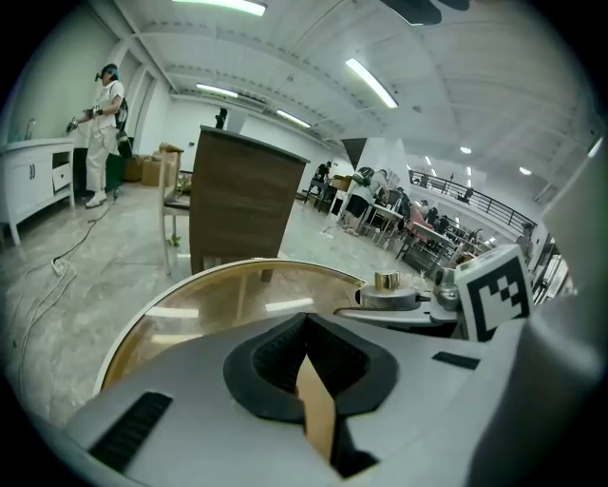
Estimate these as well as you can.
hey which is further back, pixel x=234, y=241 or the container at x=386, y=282 pixel x=234, y=241
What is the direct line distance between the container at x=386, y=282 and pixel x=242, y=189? 60 centimeters
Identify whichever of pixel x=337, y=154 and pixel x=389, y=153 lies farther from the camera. pixel x=337, y=154
